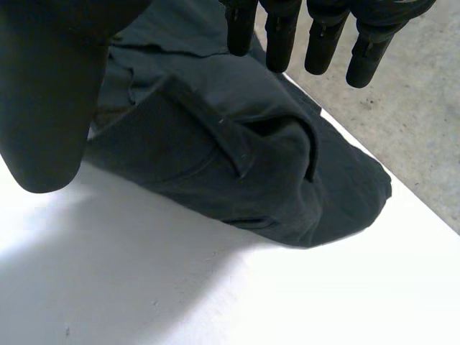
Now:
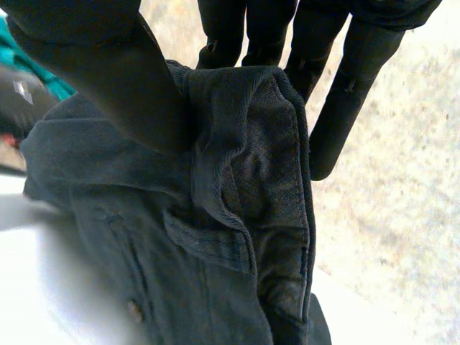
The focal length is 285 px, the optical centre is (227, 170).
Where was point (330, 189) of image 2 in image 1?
[423, 63]
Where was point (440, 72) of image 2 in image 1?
out of view
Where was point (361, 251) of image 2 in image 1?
[438, 144]
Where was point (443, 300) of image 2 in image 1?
out of view
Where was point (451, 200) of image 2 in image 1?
out of view
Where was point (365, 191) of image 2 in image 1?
out of view
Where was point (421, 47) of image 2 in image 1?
out of view
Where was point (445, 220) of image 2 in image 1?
out of view
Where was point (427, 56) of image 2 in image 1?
out of view
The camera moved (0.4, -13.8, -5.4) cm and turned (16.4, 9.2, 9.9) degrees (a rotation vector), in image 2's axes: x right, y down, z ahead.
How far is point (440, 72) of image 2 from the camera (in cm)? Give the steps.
In image 1: out of view, so can't triangulate
Depth by eye ≈ 58.7 cm
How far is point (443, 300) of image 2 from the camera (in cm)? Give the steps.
In image 1: out of view, so can't triangulate
Depth by eye ≈ 60.9 cm
